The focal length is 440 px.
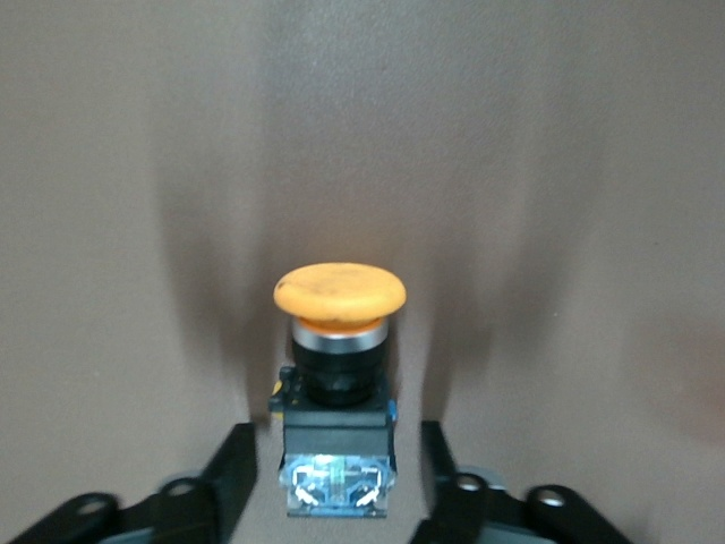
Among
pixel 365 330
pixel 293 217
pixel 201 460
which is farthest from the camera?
pixel 201 460

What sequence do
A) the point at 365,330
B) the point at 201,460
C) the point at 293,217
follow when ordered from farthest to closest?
the point at 201,460 → the point at 293,217 → the point at 365,330

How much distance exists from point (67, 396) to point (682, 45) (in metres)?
0.23

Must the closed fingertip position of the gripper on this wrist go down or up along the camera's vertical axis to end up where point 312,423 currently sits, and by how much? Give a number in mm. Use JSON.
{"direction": "up", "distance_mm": 20}

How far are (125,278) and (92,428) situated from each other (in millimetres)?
62

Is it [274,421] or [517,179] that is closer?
[517,179]

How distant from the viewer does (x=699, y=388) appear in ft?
0.52

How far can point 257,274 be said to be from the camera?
14.8 centimetres

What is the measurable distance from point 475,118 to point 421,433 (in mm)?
104

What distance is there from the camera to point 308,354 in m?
0.12

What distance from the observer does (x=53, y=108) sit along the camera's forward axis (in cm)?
13.6

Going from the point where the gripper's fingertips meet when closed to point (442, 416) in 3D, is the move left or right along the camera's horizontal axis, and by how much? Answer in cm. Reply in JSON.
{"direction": "right", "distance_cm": 3.8}

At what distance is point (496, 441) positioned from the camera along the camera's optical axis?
163mm

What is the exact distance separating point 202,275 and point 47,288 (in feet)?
0.18

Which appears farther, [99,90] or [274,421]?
[274,421]

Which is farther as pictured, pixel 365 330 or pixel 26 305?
pixel 26 305

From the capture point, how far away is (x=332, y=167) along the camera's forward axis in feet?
0.46

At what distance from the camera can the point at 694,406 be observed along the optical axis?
0.16 metres

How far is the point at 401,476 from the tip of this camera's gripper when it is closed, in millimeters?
28

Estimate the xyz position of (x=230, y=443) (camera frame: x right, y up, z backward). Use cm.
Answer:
(-4.3, -5.3, -14.0)

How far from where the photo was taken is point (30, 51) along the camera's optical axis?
13.2cm

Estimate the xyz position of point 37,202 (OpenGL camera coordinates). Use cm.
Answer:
(-10.8, 2.5, -14.3)

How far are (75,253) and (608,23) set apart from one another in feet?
0.60

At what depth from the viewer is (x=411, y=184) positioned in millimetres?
141

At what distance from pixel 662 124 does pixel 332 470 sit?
0.15 meters

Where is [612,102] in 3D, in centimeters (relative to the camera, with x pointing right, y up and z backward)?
(7.6, 5.4, -13.4)

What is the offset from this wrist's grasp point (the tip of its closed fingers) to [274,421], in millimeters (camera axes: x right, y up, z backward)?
(-23, 9, 3)
